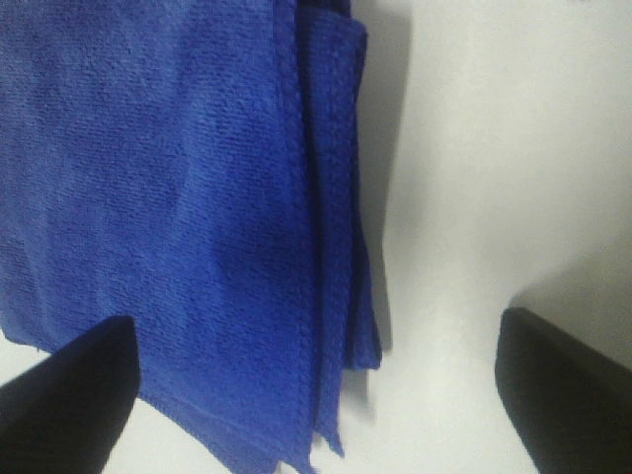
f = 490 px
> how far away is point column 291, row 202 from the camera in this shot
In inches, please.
Looks like 5.1 inches.
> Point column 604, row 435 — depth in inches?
That's 3.2 inches.
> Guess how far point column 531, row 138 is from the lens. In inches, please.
Roughly 4.4 inches from the viewpoint.
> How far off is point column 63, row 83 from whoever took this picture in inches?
Somewhere near 6.7 inches.
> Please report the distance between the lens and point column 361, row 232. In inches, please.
The camera is 5.4 inches from point column 361, row 232.
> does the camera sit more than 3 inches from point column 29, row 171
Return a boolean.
true
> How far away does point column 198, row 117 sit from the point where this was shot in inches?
Roughly 5.4 inches from the viewpoint.
